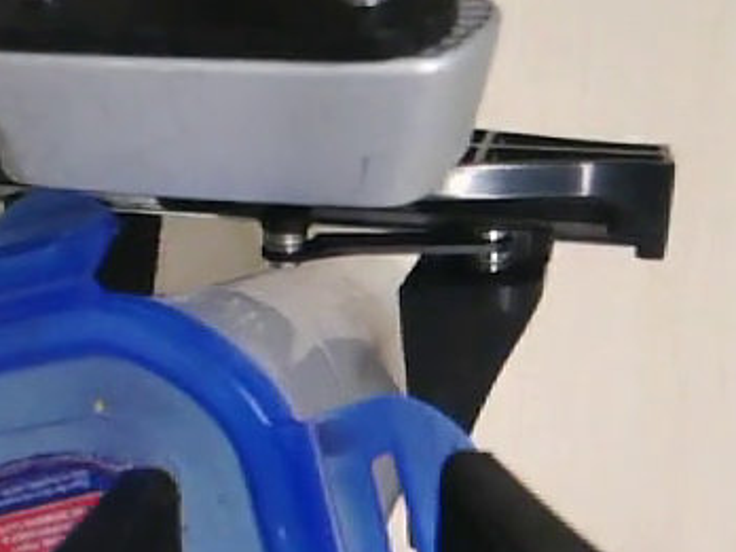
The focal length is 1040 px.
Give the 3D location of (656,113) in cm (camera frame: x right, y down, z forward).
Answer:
(9.9, -5.6, 37.4)

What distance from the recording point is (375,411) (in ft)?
0.478

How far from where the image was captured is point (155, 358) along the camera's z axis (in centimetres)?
13.5

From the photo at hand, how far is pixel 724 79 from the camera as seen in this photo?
0.384m

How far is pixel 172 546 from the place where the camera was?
0.345ft

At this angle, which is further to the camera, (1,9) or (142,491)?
(1,9)

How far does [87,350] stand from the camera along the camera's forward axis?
0.447 feet

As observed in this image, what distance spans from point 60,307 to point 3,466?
0.077ft

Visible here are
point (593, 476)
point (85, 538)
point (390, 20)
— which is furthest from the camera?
point (593, 476)

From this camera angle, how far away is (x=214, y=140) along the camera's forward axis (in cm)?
13.5

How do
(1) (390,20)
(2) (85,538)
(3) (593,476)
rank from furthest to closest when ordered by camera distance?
(3) (593,476), (1) (390,20), (2) (85,538)

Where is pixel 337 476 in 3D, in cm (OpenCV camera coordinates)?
(-0.4, 2.7, 14.0)

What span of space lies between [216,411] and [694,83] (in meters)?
0.291

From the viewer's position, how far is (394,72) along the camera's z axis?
4.92 inches

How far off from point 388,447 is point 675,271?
0.254 metres

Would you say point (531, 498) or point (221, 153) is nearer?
point (531, 498)

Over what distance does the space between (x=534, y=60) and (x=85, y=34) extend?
0.825 ft

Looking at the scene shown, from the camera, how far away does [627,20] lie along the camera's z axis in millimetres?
370

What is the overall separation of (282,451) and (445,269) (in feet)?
0.246

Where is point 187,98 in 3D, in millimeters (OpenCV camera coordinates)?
(-23, -22, 130)

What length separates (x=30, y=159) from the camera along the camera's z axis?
142 mm

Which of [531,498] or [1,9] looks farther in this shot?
[1,9]

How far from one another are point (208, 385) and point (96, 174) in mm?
34
